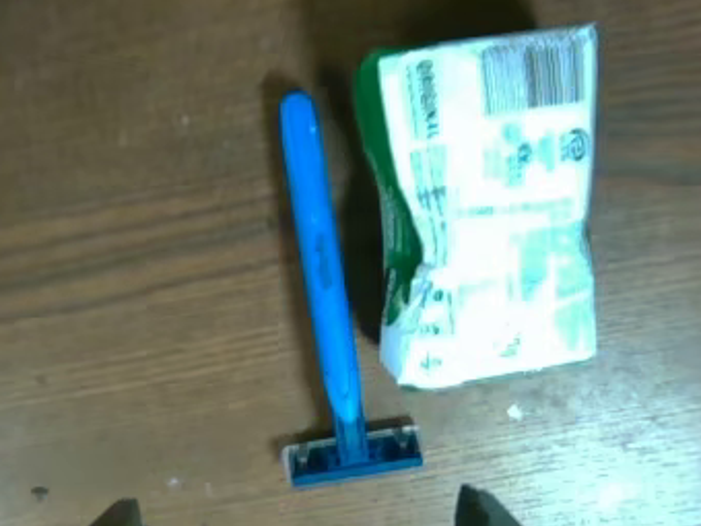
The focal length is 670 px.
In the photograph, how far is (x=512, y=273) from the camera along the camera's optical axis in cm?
17.1

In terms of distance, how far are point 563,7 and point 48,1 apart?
0.140 m

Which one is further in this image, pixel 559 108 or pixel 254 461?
pixel 254 461

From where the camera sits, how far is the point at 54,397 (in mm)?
198

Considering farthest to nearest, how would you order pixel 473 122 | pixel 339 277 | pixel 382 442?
pixel 382 442, pixel 339 277, pixel 473 122

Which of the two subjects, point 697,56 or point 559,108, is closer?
point 559,108

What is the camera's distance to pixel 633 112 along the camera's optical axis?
0.652ft

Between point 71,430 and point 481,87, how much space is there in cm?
15.5

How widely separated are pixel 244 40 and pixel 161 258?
0.216ft

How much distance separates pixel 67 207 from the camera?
0.614 feet

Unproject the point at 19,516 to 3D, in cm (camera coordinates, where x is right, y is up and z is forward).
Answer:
(-10.8, -8.3, 20.4)

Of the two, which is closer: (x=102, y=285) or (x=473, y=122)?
(x=473, y=122)

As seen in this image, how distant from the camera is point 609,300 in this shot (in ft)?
0.685

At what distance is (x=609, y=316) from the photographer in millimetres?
210

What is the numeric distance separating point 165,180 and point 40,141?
3.7 cm

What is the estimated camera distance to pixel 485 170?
16.5 centimetres

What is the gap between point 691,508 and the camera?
0.741 ft

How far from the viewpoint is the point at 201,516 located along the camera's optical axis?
21.0cm

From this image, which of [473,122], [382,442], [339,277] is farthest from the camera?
[382,442]

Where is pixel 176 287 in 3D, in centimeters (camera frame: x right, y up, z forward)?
(-5.2, -0.7, 19.5)

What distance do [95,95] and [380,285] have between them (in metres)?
0.098

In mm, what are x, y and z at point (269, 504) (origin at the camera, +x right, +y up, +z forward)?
(-26, -78, 212)

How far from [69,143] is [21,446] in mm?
97
